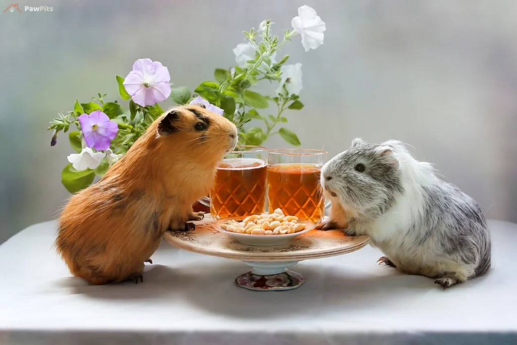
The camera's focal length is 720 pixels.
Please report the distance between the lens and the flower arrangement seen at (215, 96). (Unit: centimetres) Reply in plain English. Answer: 88.6 cm or so.
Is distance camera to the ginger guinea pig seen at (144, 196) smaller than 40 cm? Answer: no
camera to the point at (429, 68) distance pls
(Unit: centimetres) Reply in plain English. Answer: 103.5 cm or so.
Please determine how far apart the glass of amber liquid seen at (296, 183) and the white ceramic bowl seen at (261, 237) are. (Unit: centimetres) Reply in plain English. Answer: I get 10.5 cm.
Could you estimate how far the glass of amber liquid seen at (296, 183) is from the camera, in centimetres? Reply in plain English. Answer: Roughly 78.5 cm.
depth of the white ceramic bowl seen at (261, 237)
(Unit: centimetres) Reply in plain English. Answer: 70.2 cm.
